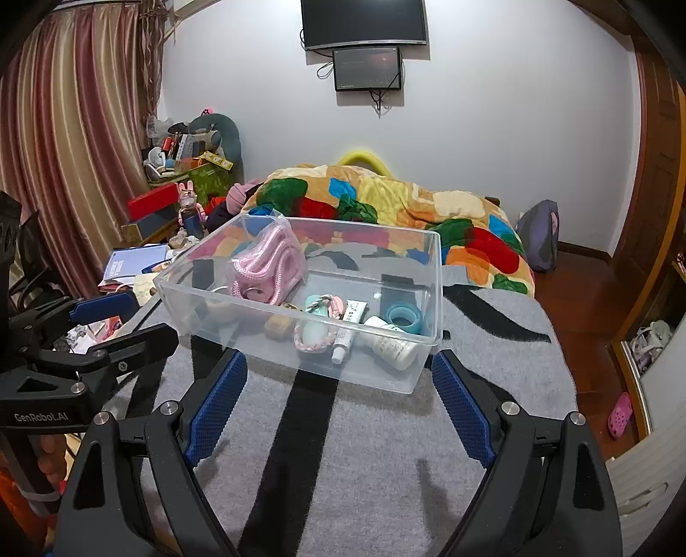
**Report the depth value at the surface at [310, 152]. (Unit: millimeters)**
The depth is 1633 mm.

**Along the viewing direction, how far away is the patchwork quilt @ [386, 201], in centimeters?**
The depth is 83.0 cm.

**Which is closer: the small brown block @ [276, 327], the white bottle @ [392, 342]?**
It's the white bottle.

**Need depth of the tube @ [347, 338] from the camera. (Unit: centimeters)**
Its depth is about 17.6 cm.

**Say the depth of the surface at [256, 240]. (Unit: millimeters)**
The surface at [256, 240] sits about 276 mm away.

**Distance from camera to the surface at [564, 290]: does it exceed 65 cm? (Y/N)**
Y

